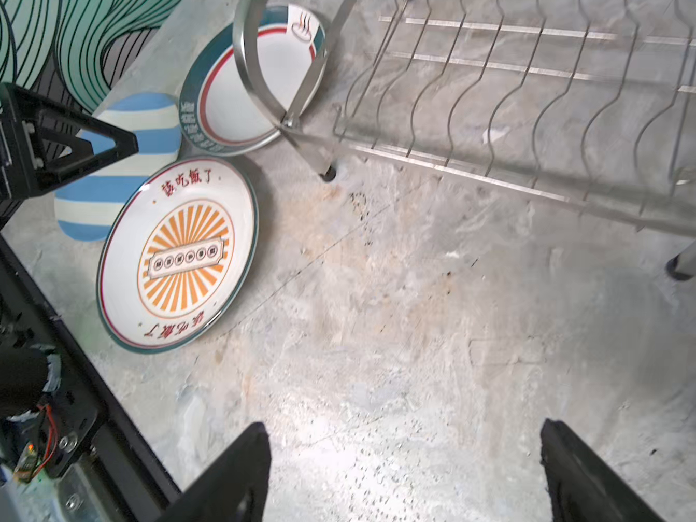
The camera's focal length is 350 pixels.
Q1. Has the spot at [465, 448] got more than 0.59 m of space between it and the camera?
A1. no

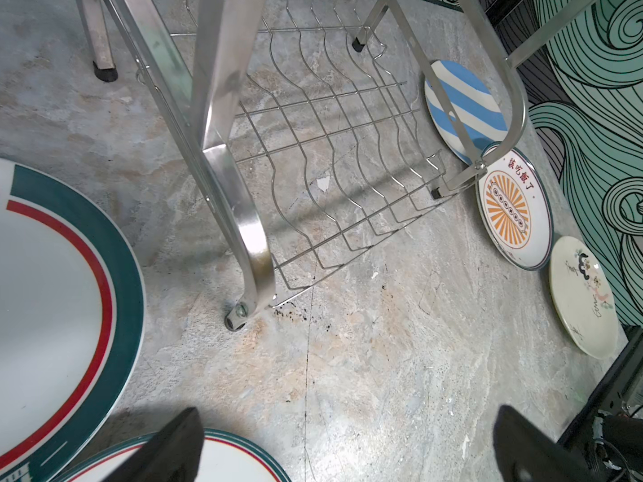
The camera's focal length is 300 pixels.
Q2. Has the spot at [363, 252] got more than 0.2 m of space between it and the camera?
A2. yes

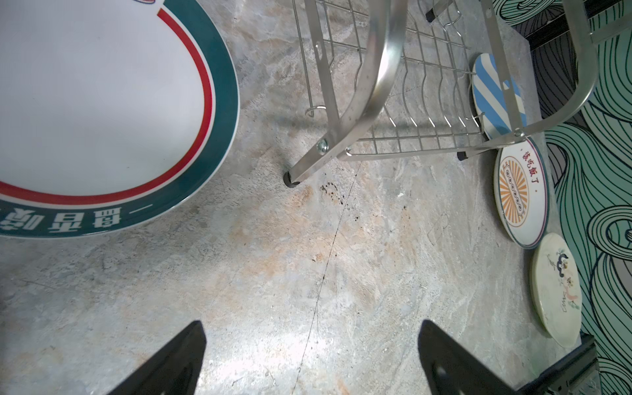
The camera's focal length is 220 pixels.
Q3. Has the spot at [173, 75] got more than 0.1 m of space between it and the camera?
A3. yes

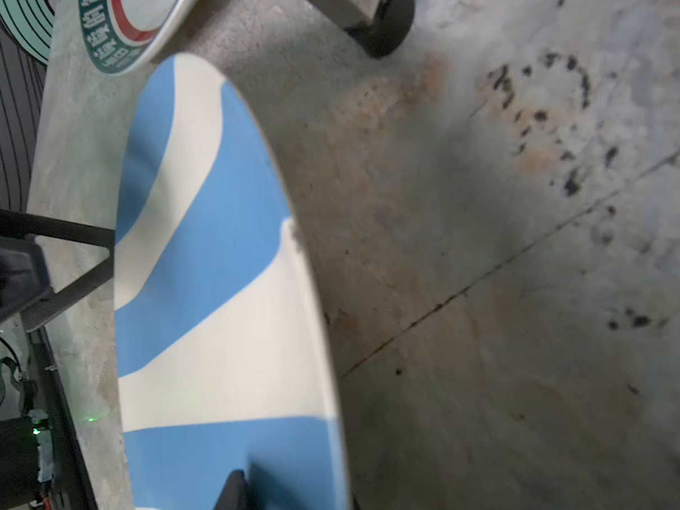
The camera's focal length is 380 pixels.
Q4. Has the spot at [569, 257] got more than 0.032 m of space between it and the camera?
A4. yes

